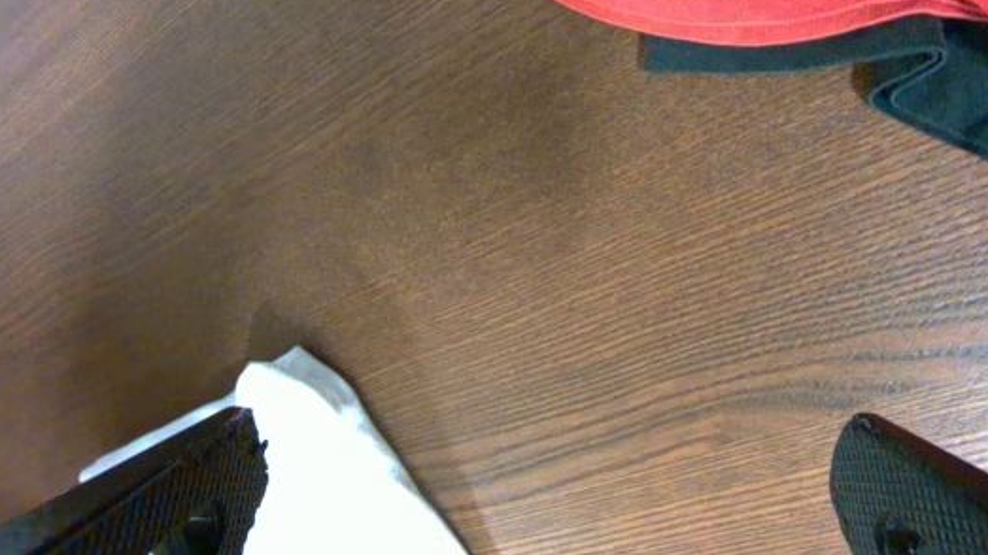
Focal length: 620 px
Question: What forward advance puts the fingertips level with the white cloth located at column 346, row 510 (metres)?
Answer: I'd say 0.129 m.

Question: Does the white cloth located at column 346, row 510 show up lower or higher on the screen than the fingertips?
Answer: The white cloth located at column 346, row 510 is lower in the picture.

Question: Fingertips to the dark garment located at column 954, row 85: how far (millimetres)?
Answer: I'd put it at 170 mm.

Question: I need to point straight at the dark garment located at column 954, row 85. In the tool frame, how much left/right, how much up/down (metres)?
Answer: The gripper should go 0.123 m right and 0.031 m up.

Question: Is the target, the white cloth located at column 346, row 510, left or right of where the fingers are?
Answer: It's left for the white cloth located at column 346, row 510.

